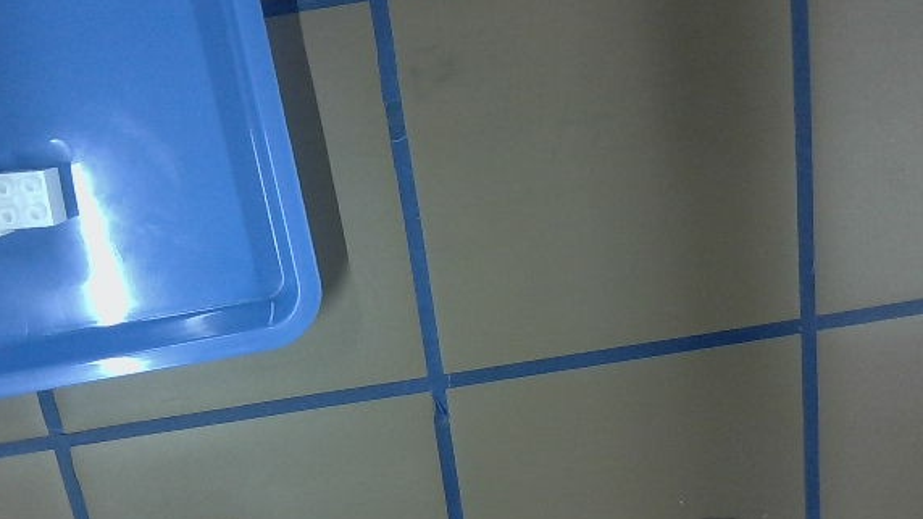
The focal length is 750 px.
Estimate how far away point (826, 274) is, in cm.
46.6
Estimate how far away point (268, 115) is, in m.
0.407
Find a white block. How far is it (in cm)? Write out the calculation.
Location: (25, 197)
Edge pixels: (24, 171), (29, 228)
Apparent span = √((29 − 24)² + (228 − 171)²) = 57 px
True span ≈ 3.3 cm
Depth = focal length × true span / apparent span = 750 × 3.3 / 57 = 43.4 cm
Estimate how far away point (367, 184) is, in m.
0.447
